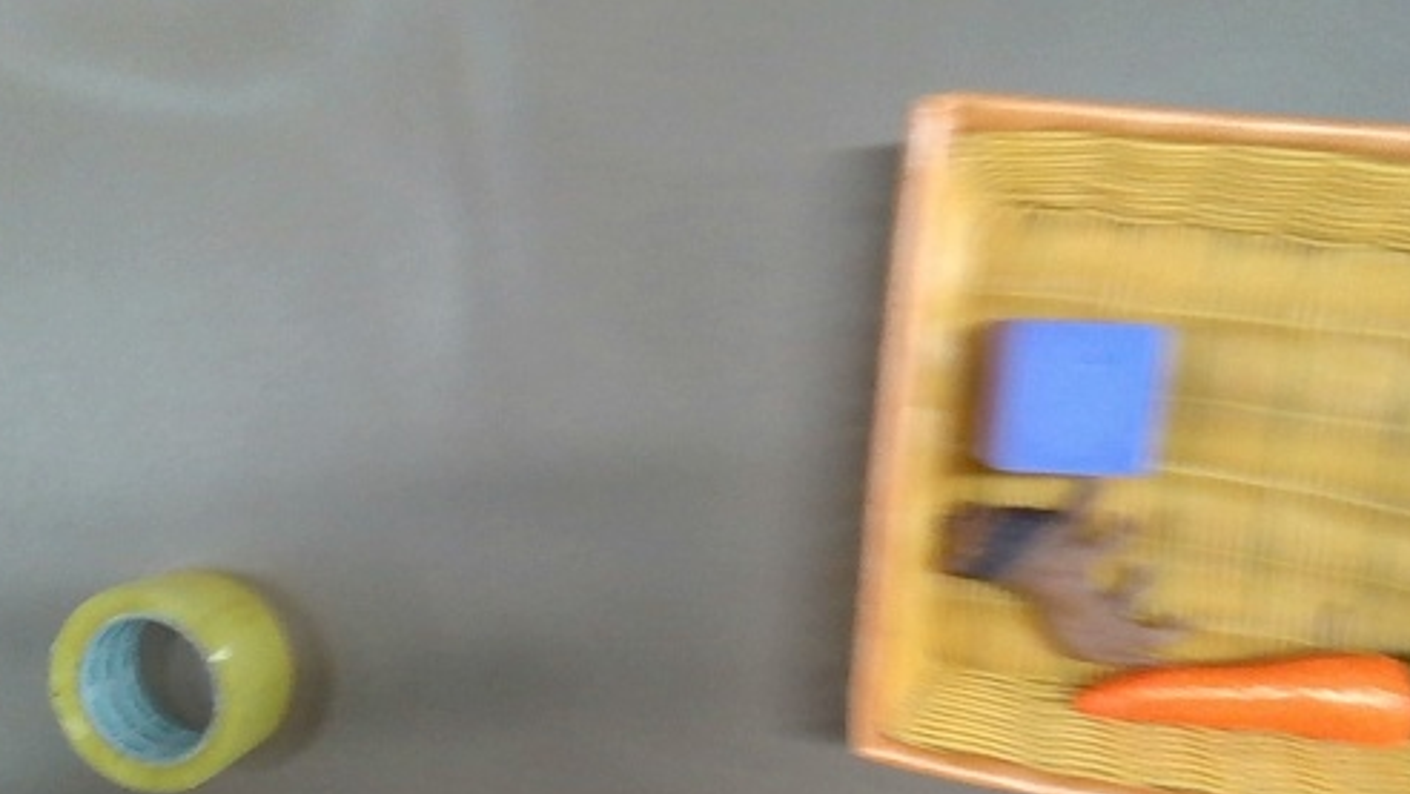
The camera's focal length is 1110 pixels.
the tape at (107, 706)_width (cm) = 12
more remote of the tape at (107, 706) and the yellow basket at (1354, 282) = tape
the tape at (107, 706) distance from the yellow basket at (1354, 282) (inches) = 24
